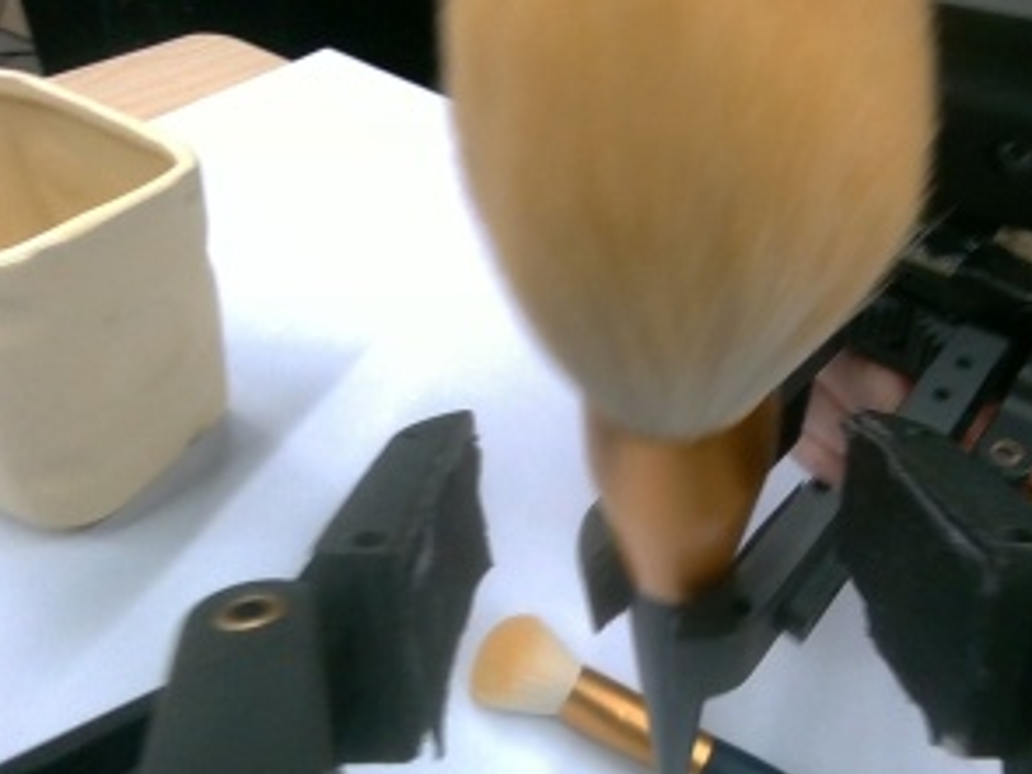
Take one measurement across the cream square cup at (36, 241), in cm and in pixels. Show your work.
Actual size: about 13.5 cm
Endpoints: (36, 78), (36, 523)
Size in pixels = 523 - 78 = 445 px
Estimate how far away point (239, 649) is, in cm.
6.4
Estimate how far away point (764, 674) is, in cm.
27.2
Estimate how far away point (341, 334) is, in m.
0.34
